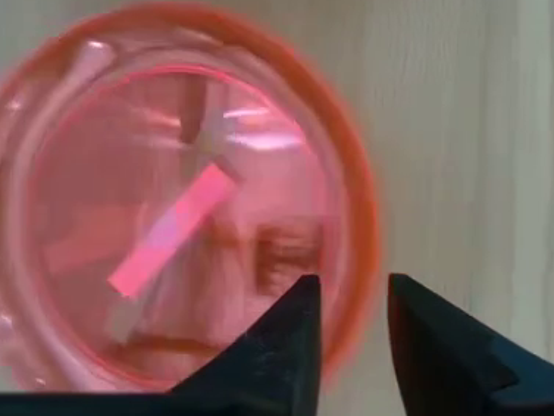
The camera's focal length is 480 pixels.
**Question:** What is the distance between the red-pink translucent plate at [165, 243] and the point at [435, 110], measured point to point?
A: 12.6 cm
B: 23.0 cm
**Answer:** A

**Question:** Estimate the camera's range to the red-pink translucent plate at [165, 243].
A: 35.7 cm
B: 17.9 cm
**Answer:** B

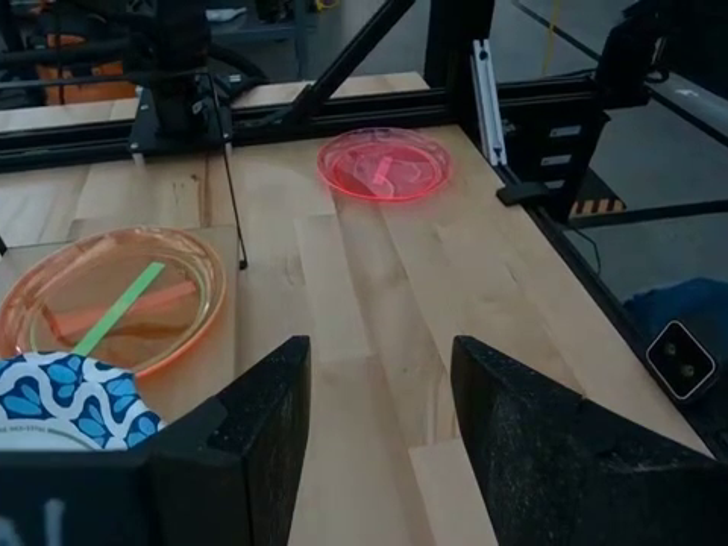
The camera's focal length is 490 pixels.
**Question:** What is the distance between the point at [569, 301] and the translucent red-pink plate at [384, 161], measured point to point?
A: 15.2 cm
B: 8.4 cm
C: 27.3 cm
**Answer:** C

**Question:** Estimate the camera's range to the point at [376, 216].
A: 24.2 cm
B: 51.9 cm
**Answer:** B

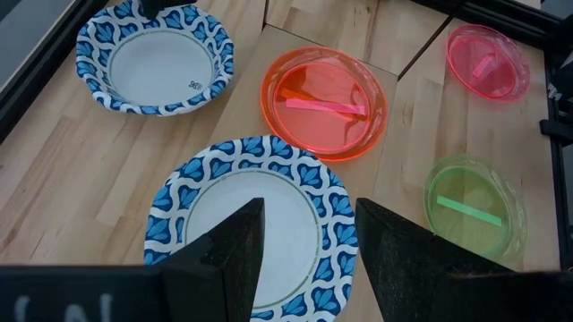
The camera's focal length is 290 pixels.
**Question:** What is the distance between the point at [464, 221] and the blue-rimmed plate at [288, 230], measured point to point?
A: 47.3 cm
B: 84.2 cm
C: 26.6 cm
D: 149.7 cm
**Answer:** C

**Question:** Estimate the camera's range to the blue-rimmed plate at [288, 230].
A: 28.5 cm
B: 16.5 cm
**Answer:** A

